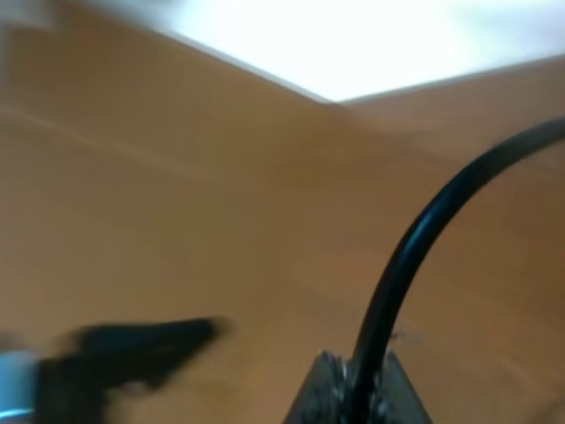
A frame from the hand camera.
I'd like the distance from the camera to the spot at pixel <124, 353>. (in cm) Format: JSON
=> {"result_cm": 29.7}
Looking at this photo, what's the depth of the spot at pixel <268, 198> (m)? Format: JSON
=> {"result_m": 1.031}
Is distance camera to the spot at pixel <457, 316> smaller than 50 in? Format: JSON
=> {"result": true}
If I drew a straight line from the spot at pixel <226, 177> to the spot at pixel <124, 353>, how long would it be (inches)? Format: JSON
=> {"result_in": 28.4}
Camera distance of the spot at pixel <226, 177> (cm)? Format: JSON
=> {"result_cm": 100.3}
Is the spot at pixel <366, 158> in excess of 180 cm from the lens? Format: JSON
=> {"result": false}
